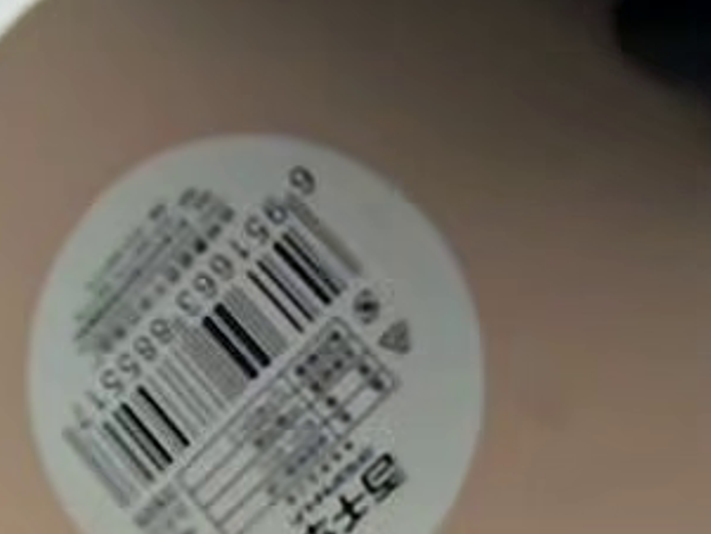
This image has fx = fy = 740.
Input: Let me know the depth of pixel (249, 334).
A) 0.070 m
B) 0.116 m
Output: A
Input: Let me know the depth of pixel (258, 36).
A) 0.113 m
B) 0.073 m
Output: B
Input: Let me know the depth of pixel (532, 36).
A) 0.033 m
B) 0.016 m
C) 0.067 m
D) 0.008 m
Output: C
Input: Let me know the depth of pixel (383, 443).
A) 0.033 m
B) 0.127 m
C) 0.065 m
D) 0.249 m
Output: C
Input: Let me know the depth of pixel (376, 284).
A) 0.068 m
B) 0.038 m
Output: A
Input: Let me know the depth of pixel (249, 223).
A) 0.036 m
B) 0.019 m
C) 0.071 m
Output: C
